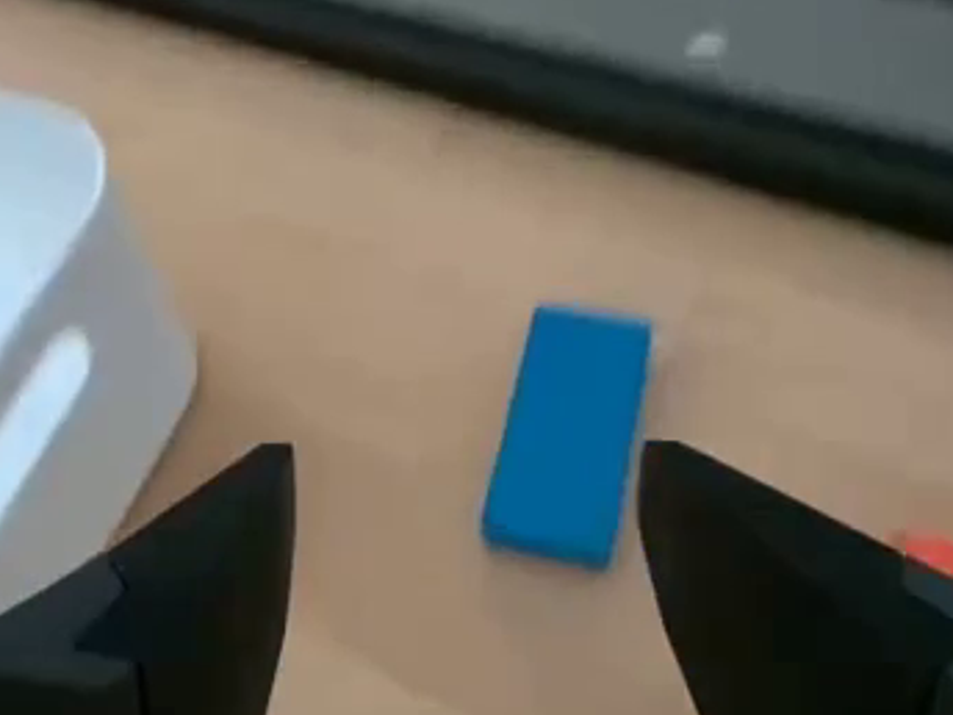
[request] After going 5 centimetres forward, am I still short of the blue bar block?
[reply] Yes
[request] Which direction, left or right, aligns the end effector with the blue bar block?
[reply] Right
